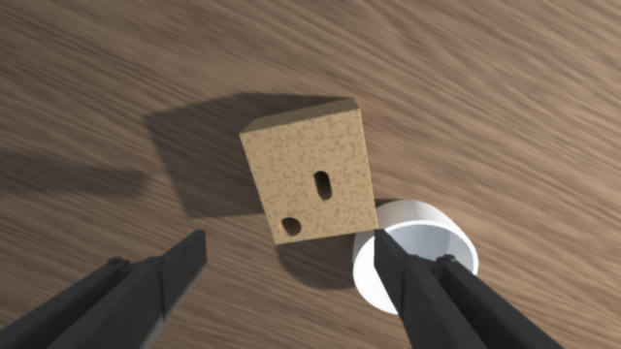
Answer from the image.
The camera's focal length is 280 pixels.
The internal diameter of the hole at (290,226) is 1.8 centimeters.
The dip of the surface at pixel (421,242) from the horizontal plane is 0°.
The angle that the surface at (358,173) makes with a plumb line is 90°.
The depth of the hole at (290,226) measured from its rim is 2.2 centimeters.
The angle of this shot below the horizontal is 66°.
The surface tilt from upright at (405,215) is 3°.
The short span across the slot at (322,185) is 1.2 centimeters.
